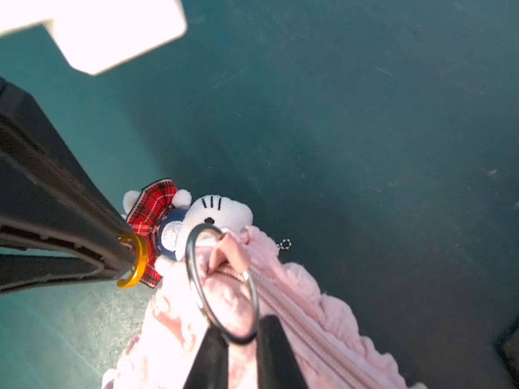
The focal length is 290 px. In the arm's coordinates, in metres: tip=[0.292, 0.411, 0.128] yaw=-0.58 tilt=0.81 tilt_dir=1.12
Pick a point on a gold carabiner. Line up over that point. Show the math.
Gold carabiner: at (133, 239)
Where the gripper would land: (260, 316)
Offset right in the image ≈ -0.055 m
Offset up in the image ≈ 0.036 m
Image right, in the arm's axes = (cos(yaw), sin(yaw)) = (cos(-0.58), sin(-0.58)) = (0.836, -0.548)
Image up, in the arm's axes = (-sin(yaw), cos(yaw)) = (0.548, 0.836)
Move = offset right · image right + offset up · image up = -0.055 · (0.836, -0.548) + 0.036 · (0.548, 0.836) = (-0.026, 0.060) m
New position = tip + move = (0.292, 0.411) + (-0.026, 0.060) = (0.266, 0.471) m
Length of the move = √((-0.026)² + 0.060²) = 0.065 m
Lined up before moving (within 0.02 m)? 0.065 ≥ 0.02, so no
